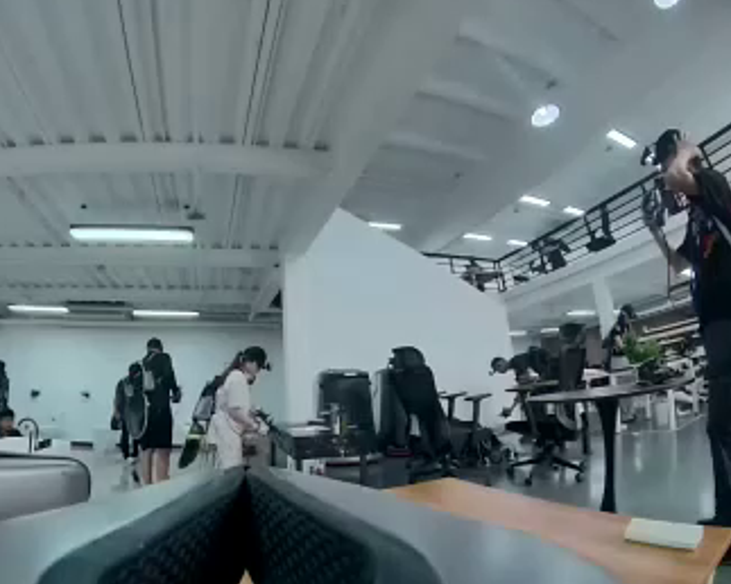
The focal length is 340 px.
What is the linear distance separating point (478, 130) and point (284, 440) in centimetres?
703.8

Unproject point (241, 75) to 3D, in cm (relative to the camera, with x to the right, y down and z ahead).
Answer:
(-64.3, -127.3, 170.0)

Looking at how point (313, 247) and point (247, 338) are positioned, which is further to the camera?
point (247, 338)

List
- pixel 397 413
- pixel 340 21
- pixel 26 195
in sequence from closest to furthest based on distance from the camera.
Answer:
pixel 340 21 → pixel 26 195 → pixel 397 413

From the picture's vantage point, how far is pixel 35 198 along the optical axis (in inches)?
80.77

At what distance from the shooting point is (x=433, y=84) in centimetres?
566.4

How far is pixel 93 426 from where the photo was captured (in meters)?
3.925

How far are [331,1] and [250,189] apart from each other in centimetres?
170.8

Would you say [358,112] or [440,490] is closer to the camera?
[440,490]

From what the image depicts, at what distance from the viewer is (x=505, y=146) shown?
23.859 ft

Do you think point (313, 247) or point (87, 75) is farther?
point (313, 247)

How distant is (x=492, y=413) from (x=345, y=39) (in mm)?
4947

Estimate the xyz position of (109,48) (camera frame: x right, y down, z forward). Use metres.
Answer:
(-1.232, -1.341, 1.233)

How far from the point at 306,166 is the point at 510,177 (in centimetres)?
630.7

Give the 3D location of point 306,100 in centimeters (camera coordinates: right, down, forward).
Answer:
(-31.6, -122.5, 201.5)

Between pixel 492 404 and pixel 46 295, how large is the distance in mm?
7034

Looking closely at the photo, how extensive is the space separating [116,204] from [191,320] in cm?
307.4

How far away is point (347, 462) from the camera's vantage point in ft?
10.940

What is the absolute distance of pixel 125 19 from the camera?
3.700 feet

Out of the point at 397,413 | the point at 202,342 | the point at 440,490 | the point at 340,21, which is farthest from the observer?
the point at 202,342

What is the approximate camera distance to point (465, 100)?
6.139 meters

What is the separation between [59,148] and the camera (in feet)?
5.387

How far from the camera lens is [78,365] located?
4.038m
